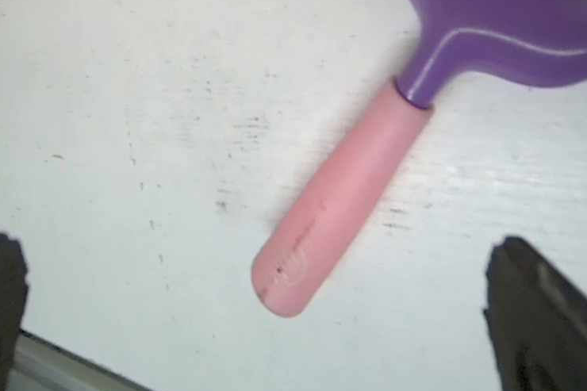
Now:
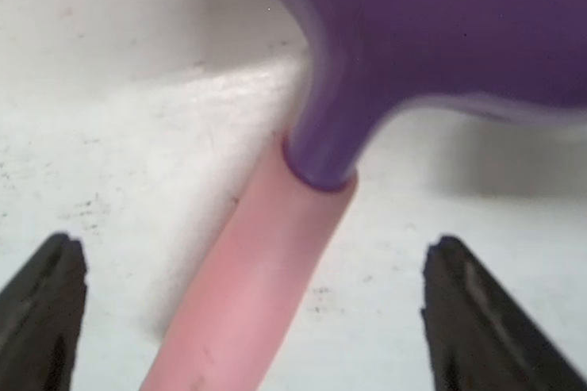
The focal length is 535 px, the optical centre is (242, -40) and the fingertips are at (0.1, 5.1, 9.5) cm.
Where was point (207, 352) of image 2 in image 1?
[322, 202]
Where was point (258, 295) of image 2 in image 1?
[365, 169]
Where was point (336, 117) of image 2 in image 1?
[430, 66]
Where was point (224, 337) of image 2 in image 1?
[336, 194]
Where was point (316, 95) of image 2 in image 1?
[420, 51]
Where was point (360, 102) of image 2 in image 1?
[444, 59]
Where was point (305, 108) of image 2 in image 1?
[411, 59]
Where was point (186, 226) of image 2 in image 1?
[315, 145]
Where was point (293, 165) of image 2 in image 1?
[401, 91]
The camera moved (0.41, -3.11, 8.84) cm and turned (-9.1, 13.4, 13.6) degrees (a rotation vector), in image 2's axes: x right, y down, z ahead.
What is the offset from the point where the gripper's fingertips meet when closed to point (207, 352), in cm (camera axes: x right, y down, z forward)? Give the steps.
Match in image 1: (322, 202)
Lens distortion: small
Without the rotation = (322, 202) rotated by (9.1, -13.4, -13.6) degrees = (237, 94)
Shift in y = 94 - 352 = -258 px
Pixels from centre = 94 - (-40) = 134 px
Depth = (focal length · move down - pixels from centre · move ahead) / shift = (535 · (-3.11) - 134 · 8.84) / (-258) = (-1663.85 - 1184.56) / (-258) = -2848.41 / (-258) = 11.0 cm
Right of the camera ≈ -0.7 cm
Down from the camera ≈ 7.5 cm
From the fingertips = (right, down, depth) - fingertips = (-0.7, 7.5, 11.0) - (0.1, 5.1, 9.5) = (-0.8, 2.4, 1.5) cm
Between the fingers? no
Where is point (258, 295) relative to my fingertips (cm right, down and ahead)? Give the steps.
Match in image 1: (365, 169)
Lens distortion: small
Without the rotation = (365, 169) rotated by (9.1, -13.4, -13.6) degrees = (269, 54)
Shift in y = 54 - 295 = -241 px
Pixels from centre = 54 - (-40) = 94 px
Depth = (focal length · move down - pixels from centre · move ahead) / shift = (535 · (-3.11) - 94 · 8.84) / (-241) = (-1663.85 - 830.96) / (-241) = -2494.81 / (-241) = 10.4 cm
Right of the camera ≈ 0.3 cm
Down from the camera ≈ 6.1 cm
From the fingertips = (right, down, depth) - fingertips = (0.3, 6.1, 10.4) - (0.1, 5.1, 9.5) = (0.2, 1.0, 0.9) cm
Between the fingers? maybe
